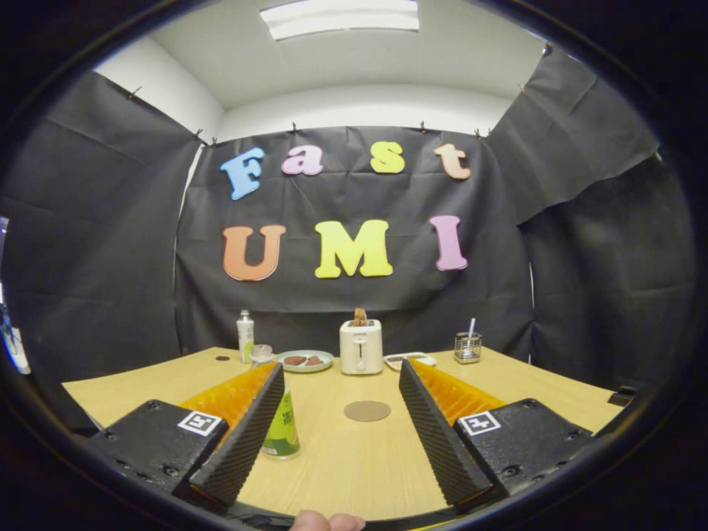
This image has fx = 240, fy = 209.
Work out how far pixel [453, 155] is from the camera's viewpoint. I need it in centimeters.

111.0 cm.

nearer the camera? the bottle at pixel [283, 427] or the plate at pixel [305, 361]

The bottle.

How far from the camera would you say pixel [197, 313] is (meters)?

0.906 m.

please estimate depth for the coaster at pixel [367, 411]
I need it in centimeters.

38.8 cm.

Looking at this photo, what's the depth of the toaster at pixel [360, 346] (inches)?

24.7 in.

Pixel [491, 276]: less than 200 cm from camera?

Yes.

